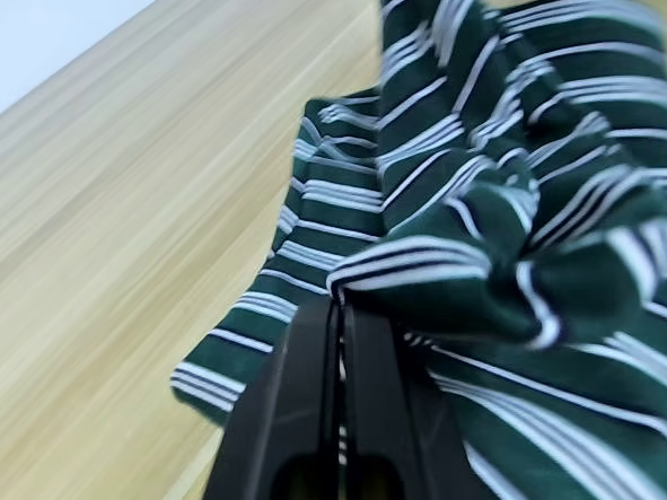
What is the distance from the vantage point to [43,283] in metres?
0.241

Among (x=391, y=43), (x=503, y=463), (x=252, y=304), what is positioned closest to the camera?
(x=503, y=463)

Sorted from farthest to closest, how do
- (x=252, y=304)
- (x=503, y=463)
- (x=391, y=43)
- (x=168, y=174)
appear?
1. (x=168, y=174)
2. (x=391, y=43)
3. (x=252, y=304)
4. (x=503, y=463)

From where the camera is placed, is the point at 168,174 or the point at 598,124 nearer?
the point at 598,124

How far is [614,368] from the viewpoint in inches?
3.94

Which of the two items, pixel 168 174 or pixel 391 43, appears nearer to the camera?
pixel 391 43

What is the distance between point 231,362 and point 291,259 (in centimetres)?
5.5

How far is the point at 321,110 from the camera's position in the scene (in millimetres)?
240

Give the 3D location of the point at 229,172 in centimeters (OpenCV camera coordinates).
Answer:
(-7.8, -5.8, 25.9)

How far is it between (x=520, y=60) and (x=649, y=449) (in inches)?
7.07

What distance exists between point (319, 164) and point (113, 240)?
166 millimetres

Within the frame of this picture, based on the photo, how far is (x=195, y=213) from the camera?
23.8cm

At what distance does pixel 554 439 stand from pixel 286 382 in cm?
8.3

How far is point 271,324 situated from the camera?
14.1 centimetres

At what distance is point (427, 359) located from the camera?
11.0 cm

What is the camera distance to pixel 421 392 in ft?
0.199

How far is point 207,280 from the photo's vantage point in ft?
0.640

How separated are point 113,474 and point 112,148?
1.020 feet

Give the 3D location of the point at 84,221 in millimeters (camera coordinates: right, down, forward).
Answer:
(-201, -22, 276)

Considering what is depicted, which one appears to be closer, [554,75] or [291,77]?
[554,75]

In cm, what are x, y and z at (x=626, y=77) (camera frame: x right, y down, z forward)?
(14.0, -8.2, 16.7)

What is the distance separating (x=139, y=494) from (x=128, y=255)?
151 millimetres

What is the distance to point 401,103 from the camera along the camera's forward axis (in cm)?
19.7
